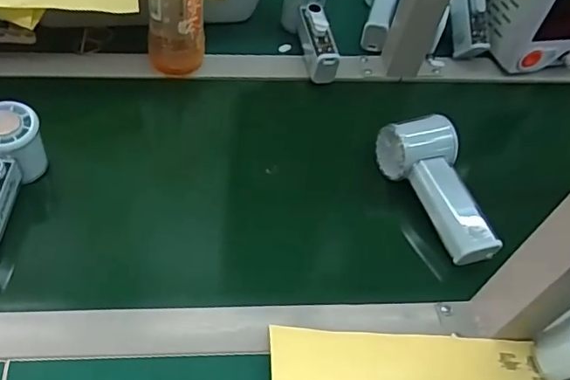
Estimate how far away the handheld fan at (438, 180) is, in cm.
48.1
